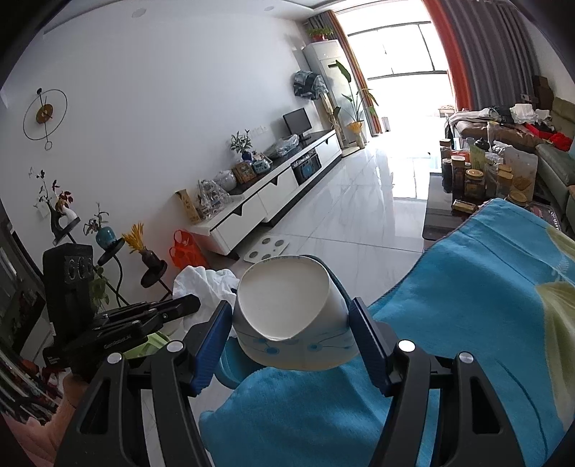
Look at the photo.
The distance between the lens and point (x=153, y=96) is 1.21 metres.
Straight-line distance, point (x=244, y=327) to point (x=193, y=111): 2.03 metres.
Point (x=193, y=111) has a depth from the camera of 1.51 metres.
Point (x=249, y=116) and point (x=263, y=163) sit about 0.61 metres from each other.
